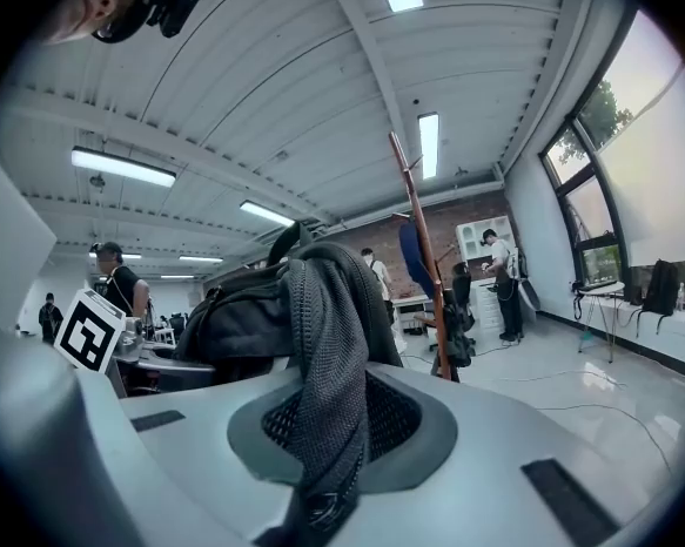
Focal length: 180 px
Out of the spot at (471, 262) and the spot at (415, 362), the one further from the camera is the spot at (471, 262).
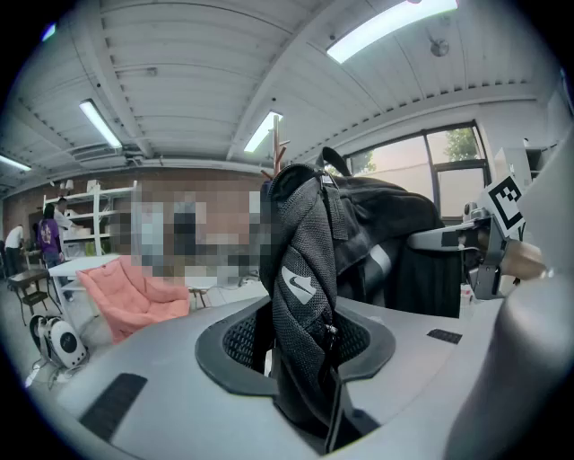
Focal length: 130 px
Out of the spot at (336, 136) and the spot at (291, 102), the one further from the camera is the spot at (336, 136).
